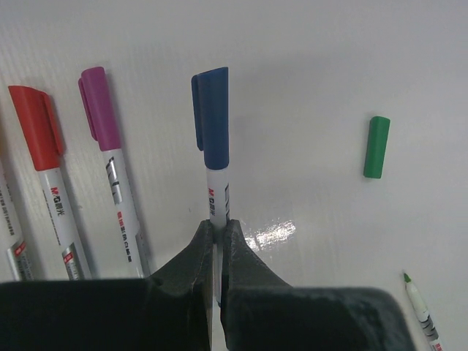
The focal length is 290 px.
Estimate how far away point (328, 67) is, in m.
0.183
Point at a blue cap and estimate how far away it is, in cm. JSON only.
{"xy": [210, 89], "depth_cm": 10.7}
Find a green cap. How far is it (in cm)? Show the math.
Pixel: (379, 127)
Endpoints: (372, 178), (380, 116)
Size in the image = √((380 - 372)² + (178 - 116)²) = 63 px
Physical size ≈ 4.2 cm
Depth = focal length × physical size / size in the image = 290 × 4.2 / 63 = 19.3 cm
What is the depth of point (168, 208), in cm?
16.7
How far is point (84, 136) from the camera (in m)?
0.151
